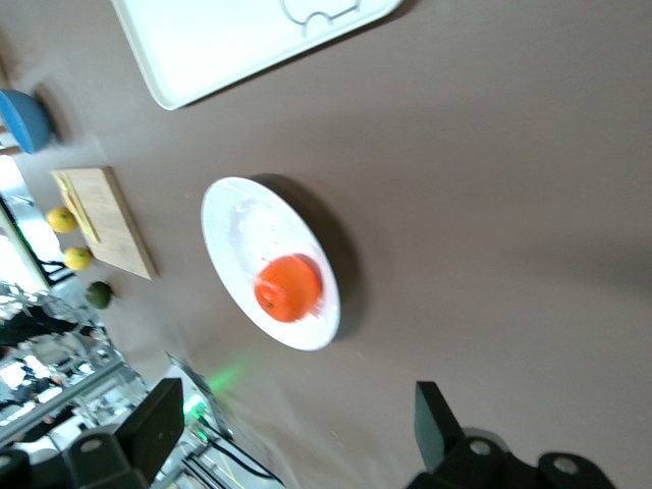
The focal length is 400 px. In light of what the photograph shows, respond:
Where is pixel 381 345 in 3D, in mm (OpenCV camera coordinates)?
(58, 109, 433)

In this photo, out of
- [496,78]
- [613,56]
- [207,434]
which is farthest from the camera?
[207,434]

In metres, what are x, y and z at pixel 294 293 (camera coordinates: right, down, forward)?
(-0.035, 0.050, 0.416)

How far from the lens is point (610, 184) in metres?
0.227

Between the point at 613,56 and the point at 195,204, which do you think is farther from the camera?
the point at 195,204

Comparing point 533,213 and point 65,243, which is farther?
point 65,243

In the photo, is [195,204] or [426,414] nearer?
[426,414]

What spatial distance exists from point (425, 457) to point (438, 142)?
0.711 ft

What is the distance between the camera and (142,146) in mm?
595

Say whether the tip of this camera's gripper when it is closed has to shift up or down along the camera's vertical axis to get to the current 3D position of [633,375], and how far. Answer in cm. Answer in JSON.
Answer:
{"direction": "down", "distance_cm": 2.9}

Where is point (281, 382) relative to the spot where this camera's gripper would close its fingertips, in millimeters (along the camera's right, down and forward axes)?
(-66, 164, 482)

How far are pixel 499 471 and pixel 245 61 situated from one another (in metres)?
0.380

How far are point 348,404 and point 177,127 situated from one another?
431mm

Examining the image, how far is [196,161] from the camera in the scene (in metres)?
0.515

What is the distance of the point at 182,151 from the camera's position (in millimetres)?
524

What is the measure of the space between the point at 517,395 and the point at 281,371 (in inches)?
14.90

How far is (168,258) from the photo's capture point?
2.392 feet

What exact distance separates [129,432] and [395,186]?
262 millimetres

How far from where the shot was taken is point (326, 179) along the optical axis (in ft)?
1.228

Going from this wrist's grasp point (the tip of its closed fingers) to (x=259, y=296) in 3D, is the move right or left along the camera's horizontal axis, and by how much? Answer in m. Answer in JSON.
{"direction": "left", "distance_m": 0.065}

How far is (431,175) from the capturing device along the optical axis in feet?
0.986

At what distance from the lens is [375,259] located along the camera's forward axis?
37.9cm

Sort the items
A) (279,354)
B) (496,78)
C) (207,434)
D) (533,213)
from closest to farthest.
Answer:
(496,78) < (533,213) < (279,354) < (207,434)

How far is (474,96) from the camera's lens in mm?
254

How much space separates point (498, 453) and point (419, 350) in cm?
30.3

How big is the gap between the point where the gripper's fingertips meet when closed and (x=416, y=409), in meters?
0.047

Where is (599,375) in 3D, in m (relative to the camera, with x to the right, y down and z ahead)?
(0.196, 0.093, 0.282)
